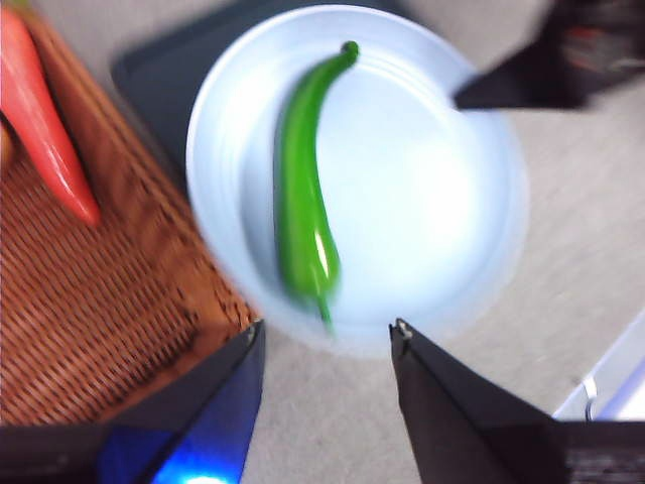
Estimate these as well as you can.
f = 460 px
The real-world distance between point x=237, y=371 and point x=408, y=216 is approximately 0.21 meters.
The real-world distance between point x=456, y=398 and point x=565, y=332 is approximately 0.37 meters.
The real-world distance between point x=19, y=321 and point x=481, y=37 is approximately 0.48 meters.
In camera coordinates, point x=237, y=371 has a depth of 0.09 meters.
Point x=19, y=321 lies at roughly 0.31 meters from the camera.
Judging by eye, point x=481, y=37 is 0.48 meters from the camera.
The distance between the lens and point x=456, y=398 is 0.08 meters.
